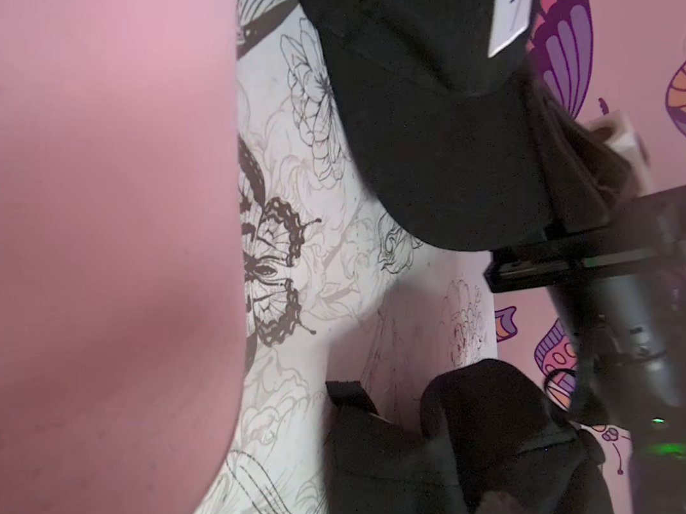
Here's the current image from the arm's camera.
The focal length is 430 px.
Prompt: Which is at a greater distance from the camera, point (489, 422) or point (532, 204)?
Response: point (532, 204)

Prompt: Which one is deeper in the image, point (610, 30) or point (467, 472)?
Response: point (610, 30)

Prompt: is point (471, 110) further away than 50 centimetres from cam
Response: no

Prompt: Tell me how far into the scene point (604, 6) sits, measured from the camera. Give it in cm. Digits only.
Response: 41.7

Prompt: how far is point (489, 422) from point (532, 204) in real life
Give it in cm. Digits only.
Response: 10.9

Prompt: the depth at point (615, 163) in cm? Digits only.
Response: 24.7

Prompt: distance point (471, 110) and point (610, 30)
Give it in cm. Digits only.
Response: 28.0

